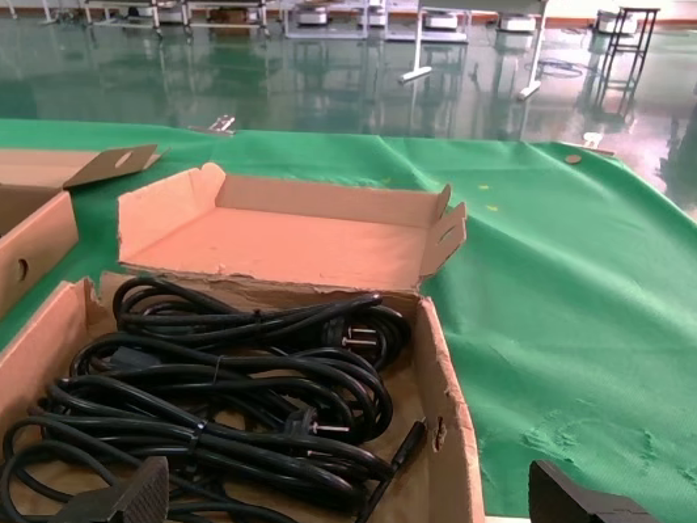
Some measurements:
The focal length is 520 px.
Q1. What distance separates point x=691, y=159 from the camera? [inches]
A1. Approximately 104.9 in.

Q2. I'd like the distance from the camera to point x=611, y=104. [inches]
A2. Close to 133.1 in.

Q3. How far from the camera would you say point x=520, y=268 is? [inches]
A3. It's 17.8 in away.

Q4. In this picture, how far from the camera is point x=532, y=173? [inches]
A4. Point x=532, y=173 sits about 24.7 in away.

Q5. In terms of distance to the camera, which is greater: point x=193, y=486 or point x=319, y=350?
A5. Probably point x=319, y=350.

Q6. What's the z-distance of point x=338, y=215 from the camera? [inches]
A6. Estimated at 20.4 in.

